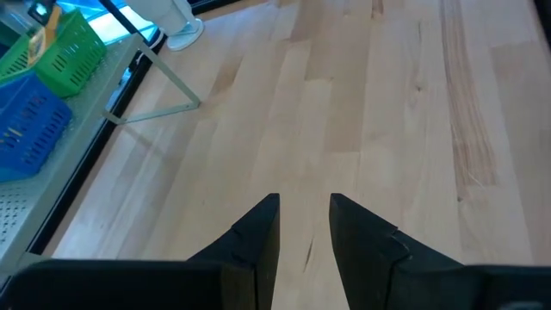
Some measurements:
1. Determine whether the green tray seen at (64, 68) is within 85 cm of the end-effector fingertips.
yes
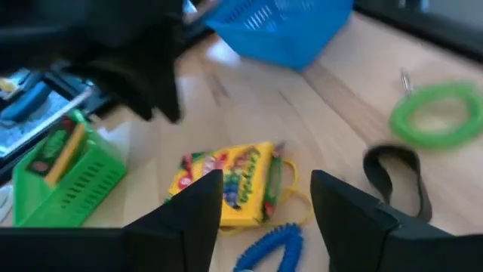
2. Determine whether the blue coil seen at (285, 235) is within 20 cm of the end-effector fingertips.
yes
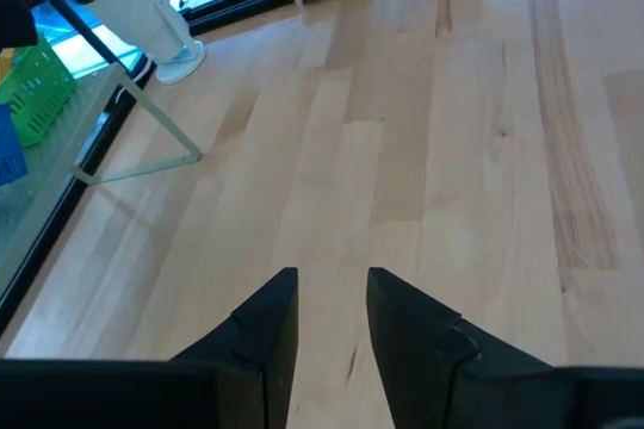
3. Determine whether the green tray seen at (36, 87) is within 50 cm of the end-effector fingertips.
yes
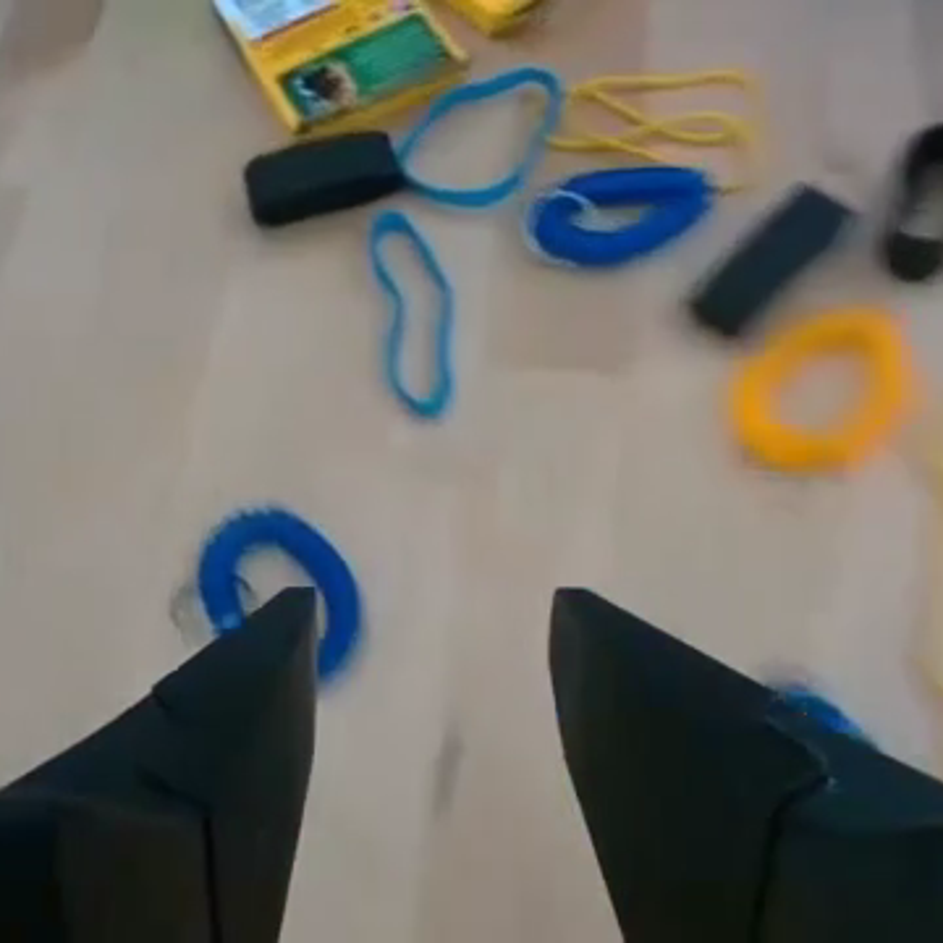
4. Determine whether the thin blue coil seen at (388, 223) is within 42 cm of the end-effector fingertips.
yes
